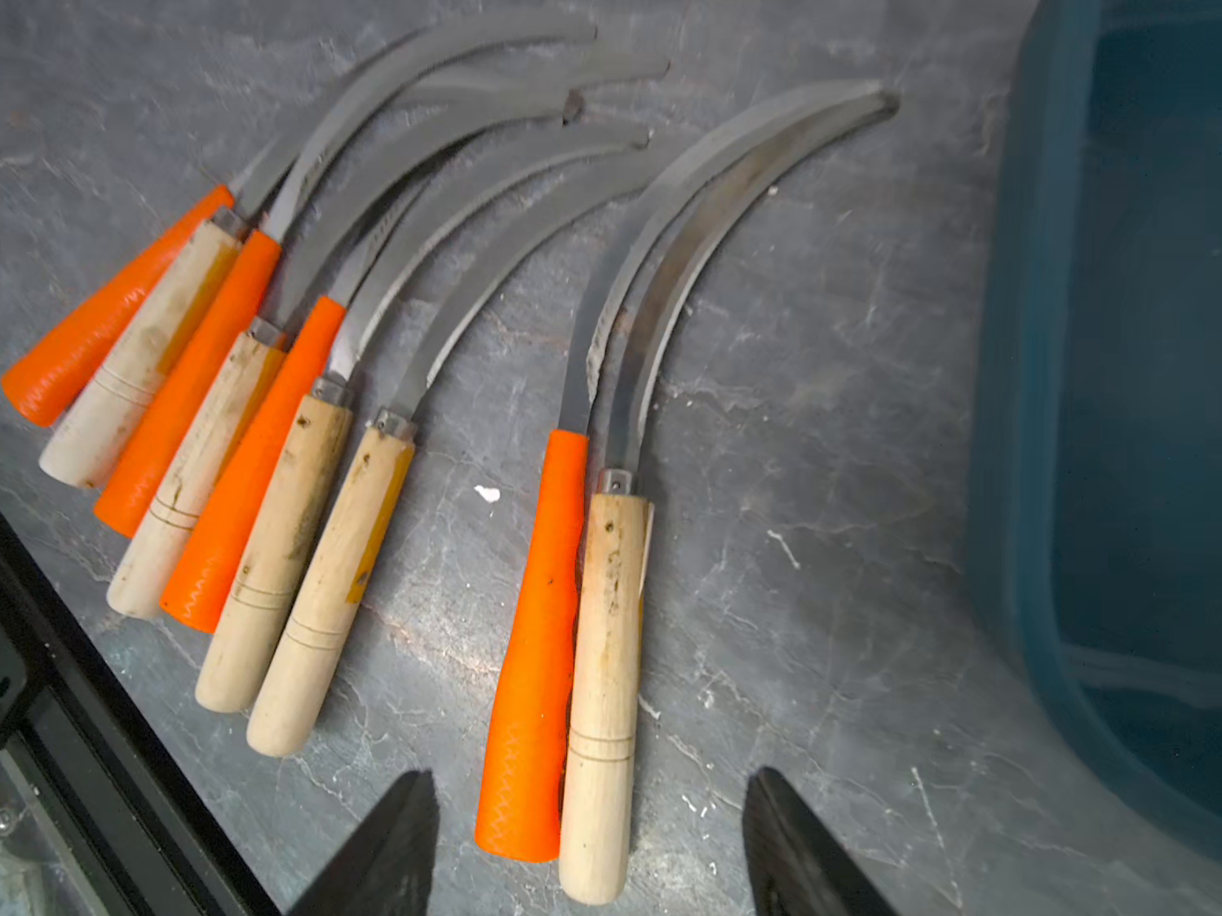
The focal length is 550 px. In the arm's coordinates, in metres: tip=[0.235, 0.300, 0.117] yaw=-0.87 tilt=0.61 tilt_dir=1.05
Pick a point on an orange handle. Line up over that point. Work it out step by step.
Orange handle: pixel (525, 749)
Where the gripper would land: (663, 669)
Offset right in the picture ≈ -0.047 m
Offset up in the picture ≈ -0.026 m
Picture right, in the arm's axes = (cos(yaw), sin(yaw)) = (cos(-0.87), sin(-0.87)) = (0.645, -0.764)
Picture up, in the arm's axes = (-sin(yaw), cos(yaw)) = (0.764, 0.645)
Move = offset right × picture right + offset up × picture up = -0.047 × (0.645, -0.764) + (-0.026) × (0.764, 0.645) = (-0.050, 0.019) m
Goal = tip + move = (0.235, 0.300) + (-0.050, 0.019) = (0.185, 0.319) m
Length of the move = √((-0.050)² + 0.019²) = 0.053 m
Lined up before moving (within 0.02 m)? 0.053 ≥ 0.02, so no
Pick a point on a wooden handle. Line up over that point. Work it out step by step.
Wooden handle: pixel (601, 745)
Where the gripper would land: (663, 669)
Offset right in the picture ≈ -0.019 m
Offset up in the picture ≈ -0.021 m
Picture right, in the arm's axes = (cos(yaw), sin(yaw)) = (cos(-0.87), sin(-0.87)) = (0.645, -0.764)
Picture up, in the arm's axes = (-sin(yaw), cos(yaw)) = (0.764, 0.645)
Move = offset right × picture right + offset up × picture up = -0.019 × (0.645, -0.764) + (-0.021) × (0.764, 0.645) = (-0.028, 0.001) m
Goal = tip + move = (0.235, 0.300) + (-0.028, 0.001) = (0.207, 0.301) m
Length of the move = √((-0.028)² + 0.001²) = 0.028 m
Lined up before moving (within 0.02 m)? 0.028 ≥ 0.02, so no
